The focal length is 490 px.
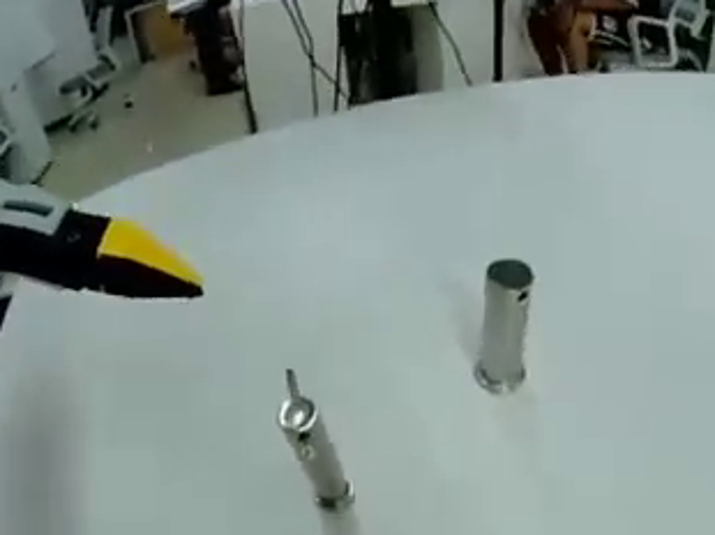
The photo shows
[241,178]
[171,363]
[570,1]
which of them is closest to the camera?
[171,363]

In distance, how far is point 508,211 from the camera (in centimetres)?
33.3

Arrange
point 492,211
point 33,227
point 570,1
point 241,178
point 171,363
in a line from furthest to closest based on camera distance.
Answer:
point 570,1, point 241,178, point 492,211, point 171,363, point 33,227

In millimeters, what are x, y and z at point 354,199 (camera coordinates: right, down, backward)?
(-3, -52, -371)

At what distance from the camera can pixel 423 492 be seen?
0.188 meters

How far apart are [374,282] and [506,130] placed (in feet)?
0.781

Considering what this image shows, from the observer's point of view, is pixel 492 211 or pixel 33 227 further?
pixel 492 211

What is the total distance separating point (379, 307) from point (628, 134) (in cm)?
32.3

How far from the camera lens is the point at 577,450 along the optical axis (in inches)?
7.45

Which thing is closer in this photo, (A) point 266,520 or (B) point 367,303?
(A) point 266,520

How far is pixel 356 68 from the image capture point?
78.85 inches

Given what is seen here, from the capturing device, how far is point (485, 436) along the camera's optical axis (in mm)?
204

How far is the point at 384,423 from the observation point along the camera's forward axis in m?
0.218

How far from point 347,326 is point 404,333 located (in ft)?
0.107

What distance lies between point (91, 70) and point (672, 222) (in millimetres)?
4274

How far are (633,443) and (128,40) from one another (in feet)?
17.115

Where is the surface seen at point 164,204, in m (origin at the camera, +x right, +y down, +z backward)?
(-0.176, -0.062, -0.425)

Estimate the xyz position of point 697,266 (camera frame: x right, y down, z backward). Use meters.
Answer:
(0.222, -0.009, -0.266)

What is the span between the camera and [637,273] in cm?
26.9

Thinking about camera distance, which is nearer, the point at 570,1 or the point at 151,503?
the point at 151,503

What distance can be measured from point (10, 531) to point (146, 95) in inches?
162.39

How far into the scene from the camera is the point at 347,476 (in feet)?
0.653

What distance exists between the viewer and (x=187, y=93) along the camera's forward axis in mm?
3395
